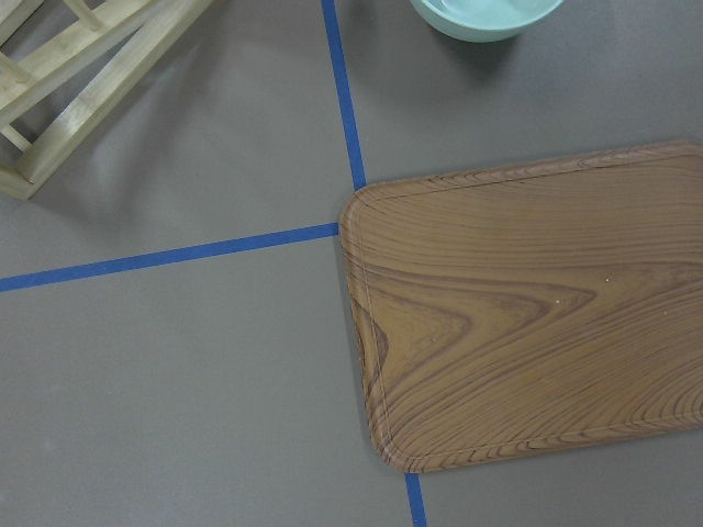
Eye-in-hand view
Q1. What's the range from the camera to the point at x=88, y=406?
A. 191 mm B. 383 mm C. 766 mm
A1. B.

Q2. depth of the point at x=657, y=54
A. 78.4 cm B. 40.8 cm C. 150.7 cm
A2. B.

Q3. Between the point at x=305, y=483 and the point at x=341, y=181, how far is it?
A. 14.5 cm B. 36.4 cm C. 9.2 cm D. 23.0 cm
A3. D.

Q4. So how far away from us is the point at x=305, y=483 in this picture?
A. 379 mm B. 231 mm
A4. A.

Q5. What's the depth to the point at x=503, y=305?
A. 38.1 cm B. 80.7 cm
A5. A.

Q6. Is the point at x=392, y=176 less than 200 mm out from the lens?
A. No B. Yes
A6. A.

